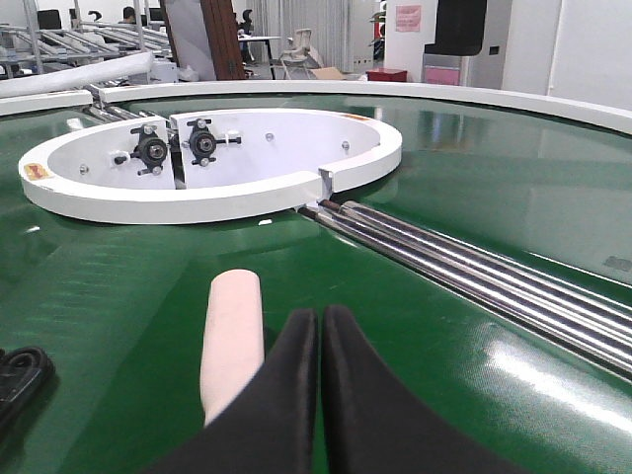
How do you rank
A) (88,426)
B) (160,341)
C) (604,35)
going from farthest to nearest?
(604,35), (160,341), (88,426)

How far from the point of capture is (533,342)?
38.9 cm

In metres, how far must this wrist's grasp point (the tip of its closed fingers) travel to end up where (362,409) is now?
0.05

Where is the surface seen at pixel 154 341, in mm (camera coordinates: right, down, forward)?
(-132, 99, 399)

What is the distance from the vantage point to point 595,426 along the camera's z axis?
1.016 feet

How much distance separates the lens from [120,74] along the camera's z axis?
184.1cm

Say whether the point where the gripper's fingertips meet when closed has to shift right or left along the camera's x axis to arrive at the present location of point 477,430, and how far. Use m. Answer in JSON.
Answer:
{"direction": "right", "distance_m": 0.101}

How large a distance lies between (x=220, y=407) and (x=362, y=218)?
1.342ft

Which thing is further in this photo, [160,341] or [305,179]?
[305,179]

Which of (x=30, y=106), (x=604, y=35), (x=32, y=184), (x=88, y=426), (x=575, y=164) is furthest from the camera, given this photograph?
(x=604, y=35)

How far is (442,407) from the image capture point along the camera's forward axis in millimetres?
328

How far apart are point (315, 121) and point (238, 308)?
80.8cm

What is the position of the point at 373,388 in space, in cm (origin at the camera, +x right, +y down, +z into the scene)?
(0.9, 2.8, 8.0)

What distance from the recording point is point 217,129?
1.11 meters

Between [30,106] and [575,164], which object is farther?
[30,106]

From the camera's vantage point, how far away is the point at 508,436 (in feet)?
1.00

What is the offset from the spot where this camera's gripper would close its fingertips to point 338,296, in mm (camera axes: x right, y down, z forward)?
(20, 42, 337)

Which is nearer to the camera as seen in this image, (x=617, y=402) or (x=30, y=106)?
(x=617, y=402)

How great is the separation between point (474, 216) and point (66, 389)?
49.3cm

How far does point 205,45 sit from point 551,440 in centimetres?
201.6

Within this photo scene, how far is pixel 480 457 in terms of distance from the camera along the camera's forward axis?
0.06m

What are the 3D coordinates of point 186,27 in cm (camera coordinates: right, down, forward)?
(-56.3, -83.2, 211.8)

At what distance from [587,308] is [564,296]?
22 millimetres

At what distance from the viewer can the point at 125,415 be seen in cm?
32.7

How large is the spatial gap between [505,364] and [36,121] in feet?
4.14

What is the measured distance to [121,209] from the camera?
1.974 feet

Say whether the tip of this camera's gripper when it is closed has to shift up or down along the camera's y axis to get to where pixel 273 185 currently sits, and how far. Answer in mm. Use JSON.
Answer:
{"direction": "up", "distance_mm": 76}
